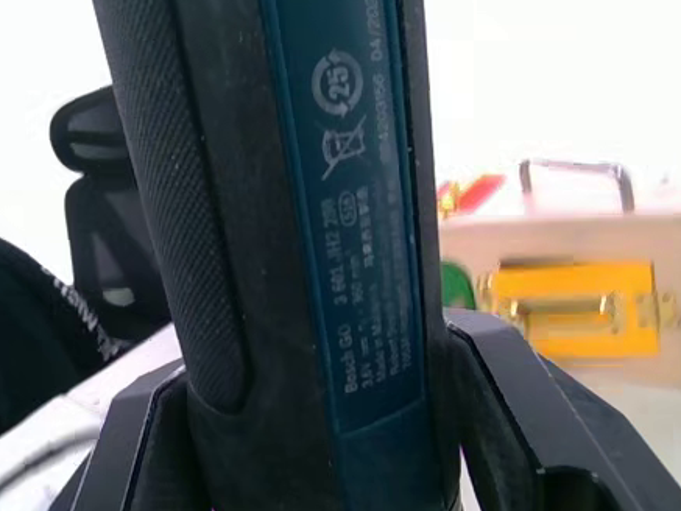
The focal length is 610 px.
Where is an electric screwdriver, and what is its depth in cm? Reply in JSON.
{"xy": [268, 58], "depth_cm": 5.8}
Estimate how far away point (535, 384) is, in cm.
6.9
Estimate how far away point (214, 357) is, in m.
0.072
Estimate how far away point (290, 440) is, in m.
0.073
